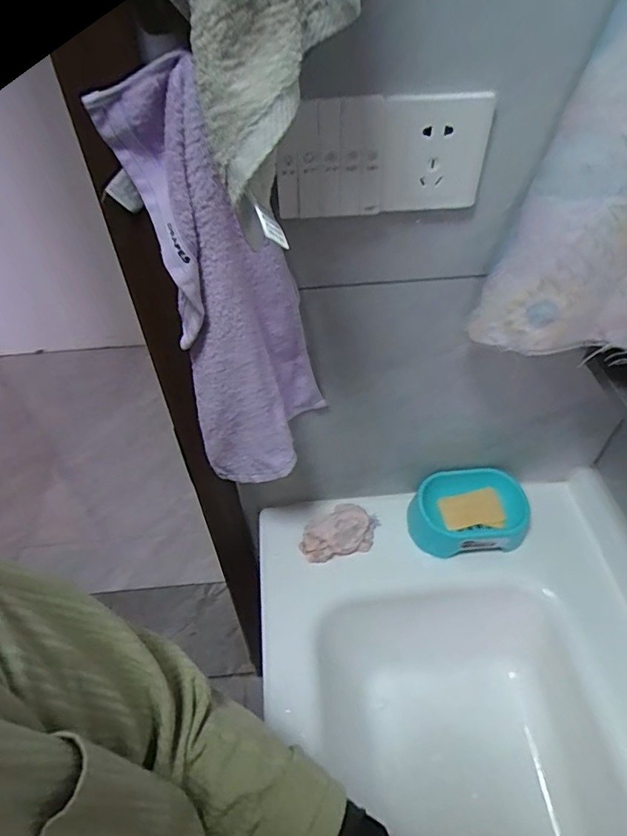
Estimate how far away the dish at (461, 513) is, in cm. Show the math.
Edge pixels: (406, 513), (530, 513)
True span ≈ 17.9 cm
Span in the image = 530 - 406 = 124 px
Focal length ≈ 510 px
Depth = focal length · true span / span in the image = 510 · 17.9 / 124 = 73.6 cm
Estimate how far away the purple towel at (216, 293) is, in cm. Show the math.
Edge pixels: (145, 64), (289, 473)
True span ≈ 40.6 cm
Span in the image = √((289 - 145)² + (473 - 64)²) = 434 px
Depth = focal length · true span / span in the image = 510 · 40.6 / 434 = 47.7 cm
